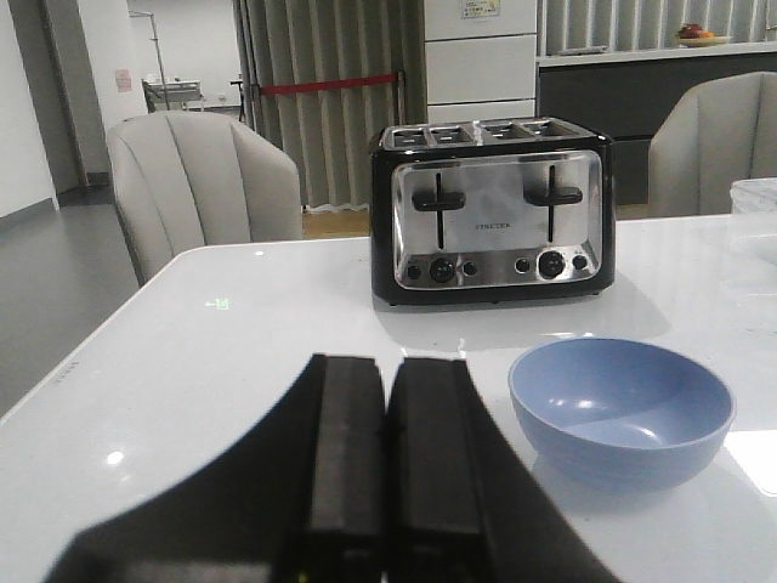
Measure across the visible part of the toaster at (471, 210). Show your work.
Real span ~ 25.0 cm
Opposite edges: (370, 215), (612, 204)
Apparent span = sqrt((612 - 370)**2 + (215 - 204)**2) = 242 px
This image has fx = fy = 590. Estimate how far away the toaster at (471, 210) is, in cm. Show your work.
Depth = focal length * real span / apparent span = 590 * 25.0 / 242 = 61.0 cm
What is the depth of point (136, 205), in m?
1.422
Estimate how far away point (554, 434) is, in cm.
34.4
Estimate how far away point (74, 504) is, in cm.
38.9
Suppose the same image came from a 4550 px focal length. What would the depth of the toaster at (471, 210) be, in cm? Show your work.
Depth = focal length * real span / apparent span = 4550 * 25.0 / 242 = 470.0 cm
